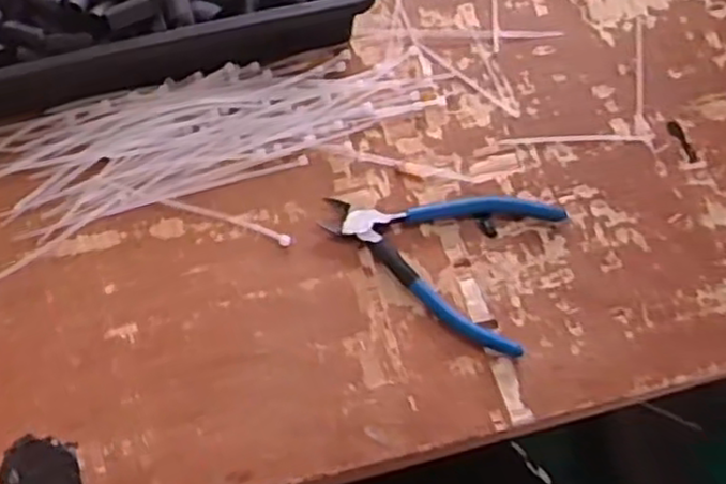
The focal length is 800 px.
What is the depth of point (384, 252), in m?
0.517
